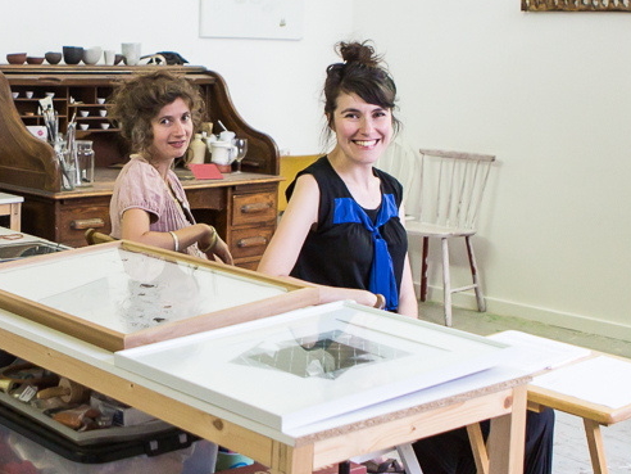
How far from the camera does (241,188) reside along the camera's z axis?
479cm

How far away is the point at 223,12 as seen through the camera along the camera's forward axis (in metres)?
5.49

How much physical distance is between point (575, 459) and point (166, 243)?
1.82m

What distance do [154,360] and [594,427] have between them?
1115 mm

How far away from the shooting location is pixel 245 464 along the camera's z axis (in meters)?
2.37

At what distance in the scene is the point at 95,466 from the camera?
203cm

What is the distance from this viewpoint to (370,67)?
2793mm

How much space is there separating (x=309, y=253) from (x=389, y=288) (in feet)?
0.76

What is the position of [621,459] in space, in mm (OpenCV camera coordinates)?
(1060, 771, 3885)

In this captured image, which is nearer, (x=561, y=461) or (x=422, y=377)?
(x=422, y=377)

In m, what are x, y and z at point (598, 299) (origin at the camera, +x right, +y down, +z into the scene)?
(1.39, 0.30, 5.45)

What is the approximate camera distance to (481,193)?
5802mm

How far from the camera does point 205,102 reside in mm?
5107

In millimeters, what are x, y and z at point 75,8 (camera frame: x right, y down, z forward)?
(-1128, -1072, 4794)

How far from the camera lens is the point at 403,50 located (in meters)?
6.05

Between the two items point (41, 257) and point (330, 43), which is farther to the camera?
point (330, 43)

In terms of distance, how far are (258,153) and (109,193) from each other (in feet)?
3.49

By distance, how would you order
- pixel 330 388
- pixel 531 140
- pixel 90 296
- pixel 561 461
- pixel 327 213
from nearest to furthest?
pixel 330 388 → pixel 90 296 → pixel 327 213 → pixel 561 461 → pixel 531 140

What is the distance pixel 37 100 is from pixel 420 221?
2270mm

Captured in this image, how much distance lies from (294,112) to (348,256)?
3312 millimetres

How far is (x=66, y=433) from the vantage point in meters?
2.04

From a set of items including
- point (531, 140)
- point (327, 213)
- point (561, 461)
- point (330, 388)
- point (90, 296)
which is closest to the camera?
point (330, 388)

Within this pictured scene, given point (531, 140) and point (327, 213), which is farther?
point (531, 140)
